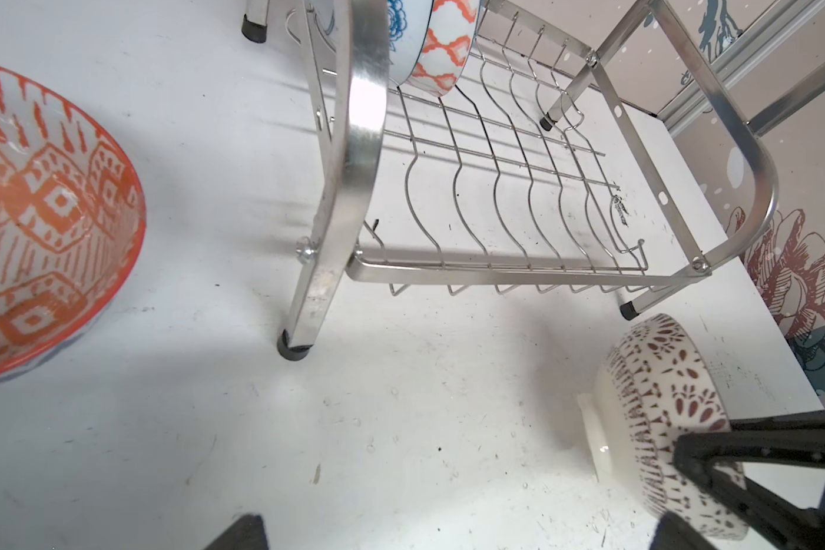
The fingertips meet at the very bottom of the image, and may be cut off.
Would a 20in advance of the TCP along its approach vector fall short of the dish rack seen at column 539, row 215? No
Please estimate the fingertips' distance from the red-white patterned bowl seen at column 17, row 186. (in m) 0.210
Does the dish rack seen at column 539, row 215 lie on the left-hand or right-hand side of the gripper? right
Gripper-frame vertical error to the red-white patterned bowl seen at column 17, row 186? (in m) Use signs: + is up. 0.056
